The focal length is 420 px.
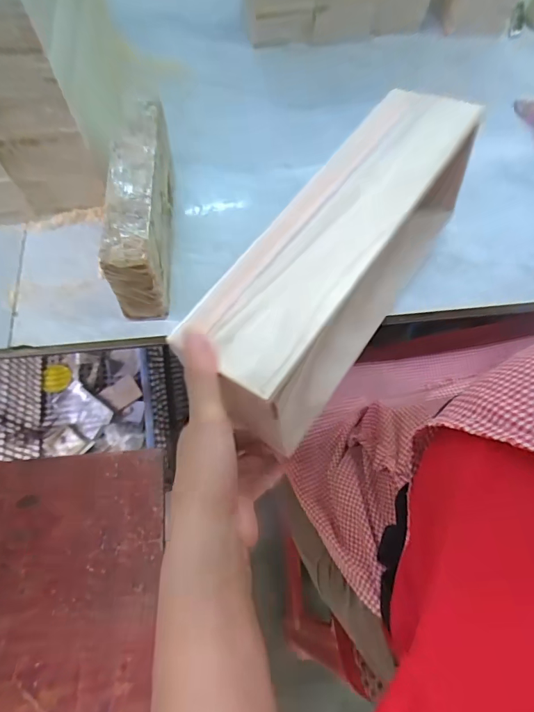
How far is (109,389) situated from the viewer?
1109 mm

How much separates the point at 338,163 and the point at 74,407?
95.6 cm

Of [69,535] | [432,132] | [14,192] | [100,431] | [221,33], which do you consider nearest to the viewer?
[432,132]

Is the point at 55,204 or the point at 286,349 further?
the point at 55,204

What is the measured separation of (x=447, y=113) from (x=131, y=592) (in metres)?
0.648

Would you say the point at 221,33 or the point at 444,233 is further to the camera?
the point at 221,33

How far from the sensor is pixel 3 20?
1.018 ft

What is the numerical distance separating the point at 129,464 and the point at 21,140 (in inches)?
16.70

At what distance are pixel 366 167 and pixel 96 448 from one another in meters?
0.931

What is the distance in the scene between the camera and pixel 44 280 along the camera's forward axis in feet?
1.512

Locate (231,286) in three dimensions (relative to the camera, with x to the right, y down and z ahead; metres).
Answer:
(-0.027, -0.052, 0.311)

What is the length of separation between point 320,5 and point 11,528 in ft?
2.785

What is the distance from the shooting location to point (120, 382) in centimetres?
112.4

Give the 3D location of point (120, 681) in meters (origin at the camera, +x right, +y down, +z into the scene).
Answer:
(-0.177, 0.394, 0.502)

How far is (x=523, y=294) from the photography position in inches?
18.41

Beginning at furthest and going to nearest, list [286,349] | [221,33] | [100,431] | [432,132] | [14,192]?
[100,431], [221,33], [14,192], [432,132], [286,349]

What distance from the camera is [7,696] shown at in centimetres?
50.0

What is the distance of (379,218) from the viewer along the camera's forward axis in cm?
32.8

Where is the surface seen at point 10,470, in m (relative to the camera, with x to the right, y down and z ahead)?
(-0.368, 0.164, 0.596)

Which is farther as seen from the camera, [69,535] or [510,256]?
[69,535]

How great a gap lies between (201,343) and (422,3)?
0.682 m

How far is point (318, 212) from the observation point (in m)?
0.340

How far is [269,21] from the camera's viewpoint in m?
0.596
